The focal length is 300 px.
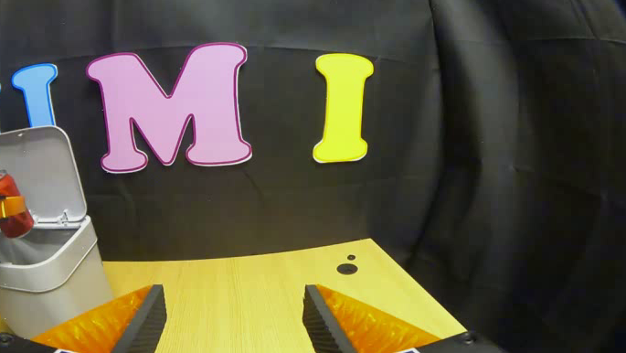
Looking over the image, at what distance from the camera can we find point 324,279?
0.68 metres

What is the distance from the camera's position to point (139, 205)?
0.58m

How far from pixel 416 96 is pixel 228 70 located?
543 mm

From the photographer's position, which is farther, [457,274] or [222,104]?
[457,274]

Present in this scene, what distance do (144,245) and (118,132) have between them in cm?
34.6

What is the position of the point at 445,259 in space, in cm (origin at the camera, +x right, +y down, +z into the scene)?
(44.3, 28.6, 83.3)

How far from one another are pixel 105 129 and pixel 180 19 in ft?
1.06

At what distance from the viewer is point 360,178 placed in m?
0.79

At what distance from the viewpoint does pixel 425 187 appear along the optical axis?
2.938 ft

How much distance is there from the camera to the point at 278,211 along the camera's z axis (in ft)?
2.38

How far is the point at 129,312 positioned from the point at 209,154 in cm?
53.9

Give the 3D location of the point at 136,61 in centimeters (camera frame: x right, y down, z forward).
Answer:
(-34.9, -27.9, 47.9)

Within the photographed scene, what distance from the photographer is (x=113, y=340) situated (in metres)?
0.07

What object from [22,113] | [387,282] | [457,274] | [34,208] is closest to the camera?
[34,208]

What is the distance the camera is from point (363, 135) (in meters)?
0.75

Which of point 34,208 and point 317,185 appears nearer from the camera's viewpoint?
point 34,208

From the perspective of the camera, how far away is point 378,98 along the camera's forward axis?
0.75 m

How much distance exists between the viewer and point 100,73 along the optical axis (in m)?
0.45

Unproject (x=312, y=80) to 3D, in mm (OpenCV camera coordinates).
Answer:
(8, -251, 654)

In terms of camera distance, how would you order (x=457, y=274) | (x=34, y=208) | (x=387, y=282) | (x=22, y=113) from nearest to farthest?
(x=34, y=208) < (x=22, y=113) < (x=387, y=282) < (x=457, y=274)

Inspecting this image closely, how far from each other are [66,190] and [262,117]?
43.7 centimetres

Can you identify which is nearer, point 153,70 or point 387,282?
point 153,70

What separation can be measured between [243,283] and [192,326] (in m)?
0.18
